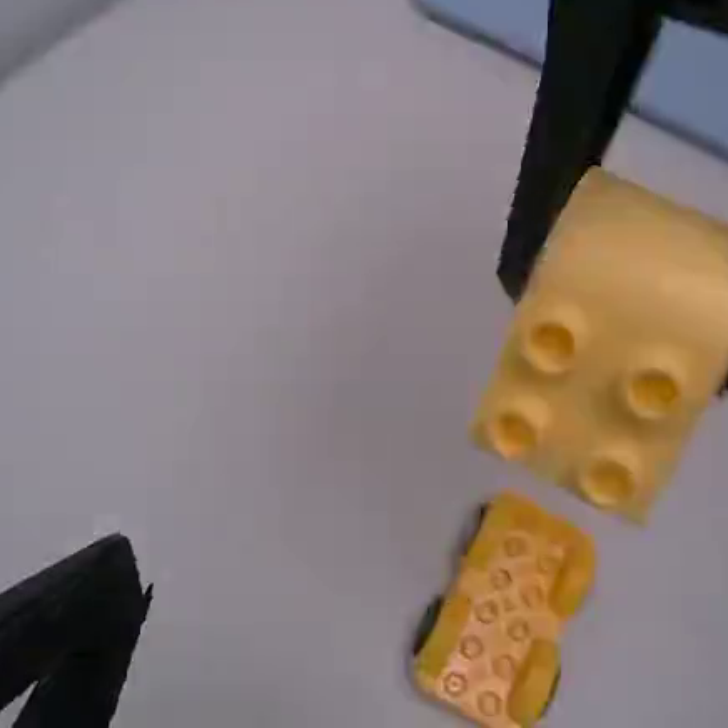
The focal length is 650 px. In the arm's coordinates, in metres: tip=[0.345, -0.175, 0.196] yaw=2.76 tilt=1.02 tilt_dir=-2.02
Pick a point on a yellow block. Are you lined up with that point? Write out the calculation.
Yellow block: at (633, 344)
Spot straight below the gripper: (396, 684)
Gap right in the image ≈ 0.022 m
Gap up in the image ≈ 0.027 m
Image right, in the arm's axes = (cos(yaw), sin(yaw)) = (cos(2.76), sin(2.76)) = (-0.928, 0.372)
Image up, in the arm's axes = (-sin(yaw), cos(yaw)) = (-0.372, -0.928)
Move = gap right × image right + gap up × image up = 0.022 × (-0.928, 0.372) + 0.027 × (-0.372, -0.928) = (-0.030, -0.017) m
Target = tip + move = (0.345, -0.175) + (-0.030, -0.017) = (0.315, -0.192) m
Length of the move = √((-0.030)² + (-0.017)²) = 0.034 m
Lined up (within 0.02 m)? 0.034 ≥ 0.02, so no
